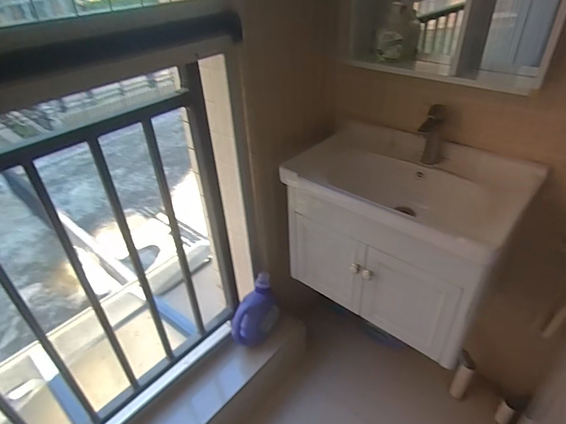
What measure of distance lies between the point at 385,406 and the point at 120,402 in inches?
39.18

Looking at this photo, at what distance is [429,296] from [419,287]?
0.105 ft

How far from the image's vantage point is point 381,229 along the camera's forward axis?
0.942m

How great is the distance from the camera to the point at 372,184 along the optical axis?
45.96 inches

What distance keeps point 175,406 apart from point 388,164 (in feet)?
3.546

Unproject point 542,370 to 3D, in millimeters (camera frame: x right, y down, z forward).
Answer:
(837, 511, 1200)

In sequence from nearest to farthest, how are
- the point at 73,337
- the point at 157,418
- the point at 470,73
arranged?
the point at 470,73, the point at 157,418, the point at 73,337

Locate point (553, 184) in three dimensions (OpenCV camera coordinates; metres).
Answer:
(0.721, -0.074, 0.993)

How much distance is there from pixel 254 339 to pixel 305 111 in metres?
0.822

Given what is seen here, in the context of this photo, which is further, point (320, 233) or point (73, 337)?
point (73, 337)

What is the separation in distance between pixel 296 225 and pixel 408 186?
0.362m

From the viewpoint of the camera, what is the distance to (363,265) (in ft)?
3.438

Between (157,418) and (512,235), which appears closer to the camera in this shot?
(512,235)

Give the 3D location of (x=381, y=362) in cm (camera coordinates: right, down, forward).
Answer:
(40.2, 61.8, 153.0)

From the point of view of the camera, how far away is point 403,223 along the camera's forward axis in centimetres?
88.8

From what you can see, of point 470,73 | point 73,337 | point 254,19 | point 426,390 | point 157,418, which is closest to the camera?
point 254,19

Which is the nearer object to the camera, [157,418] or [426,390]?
[157,418]

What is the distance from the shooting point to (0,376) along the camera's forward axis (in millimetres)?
2158

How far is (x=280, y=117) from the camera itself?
113.2cm

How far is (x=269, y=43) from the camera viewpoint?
3.327 feet

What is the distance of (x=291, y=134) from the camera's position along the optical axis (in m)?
1.184

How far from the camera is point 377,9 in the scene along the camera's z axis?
110.9 cm

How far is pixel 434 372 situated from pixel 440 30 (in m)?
1.670
